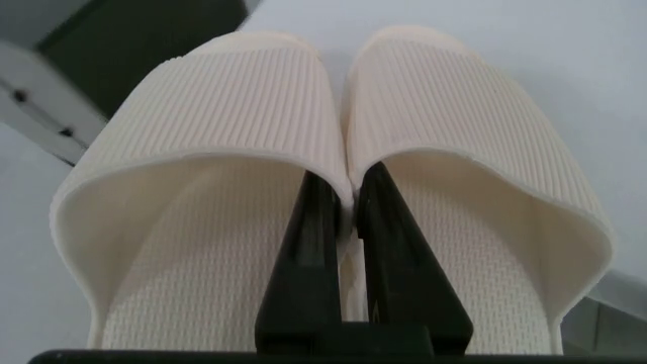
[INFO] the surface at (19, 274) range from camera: 1.042 meters
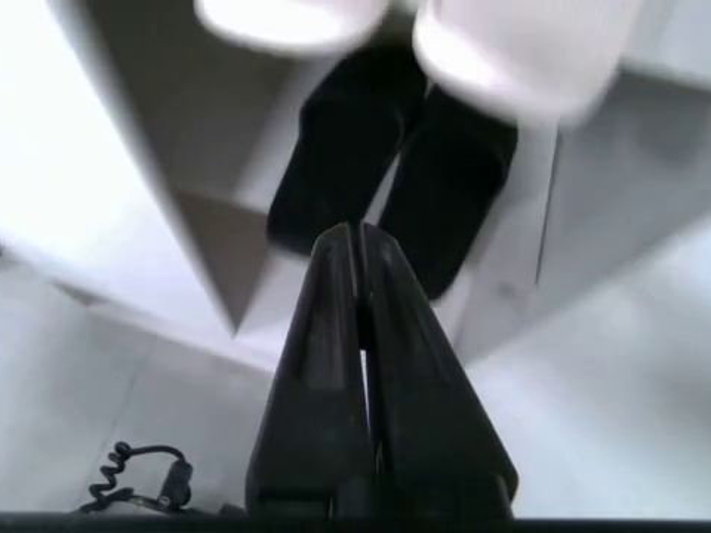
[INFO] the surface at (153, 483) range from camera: 0.655 meters
